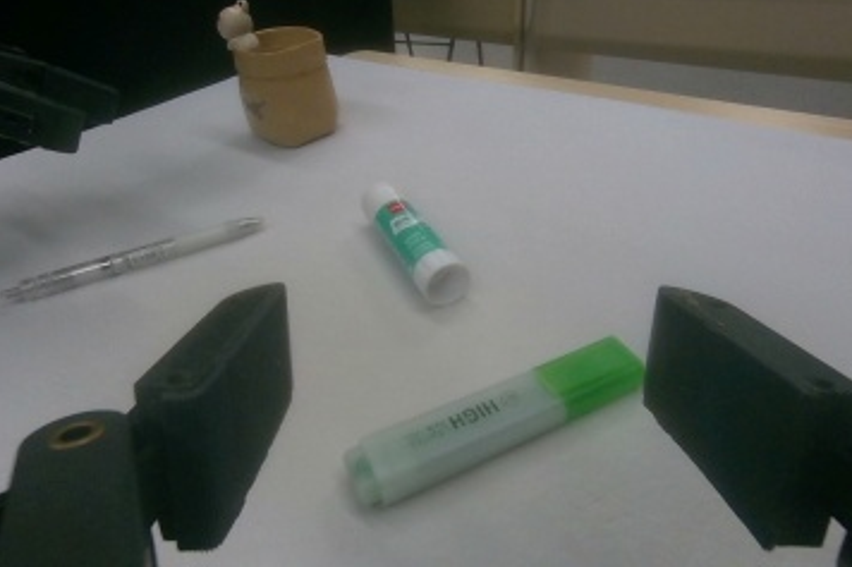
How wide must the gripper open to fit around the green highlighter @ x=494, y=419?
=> Roughly 2.4 centimeters
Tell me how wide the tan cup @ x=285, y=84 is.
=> Roughly 7.1 centimeters
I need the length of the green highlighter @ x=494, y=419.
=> Roughly 12.1 centimeters
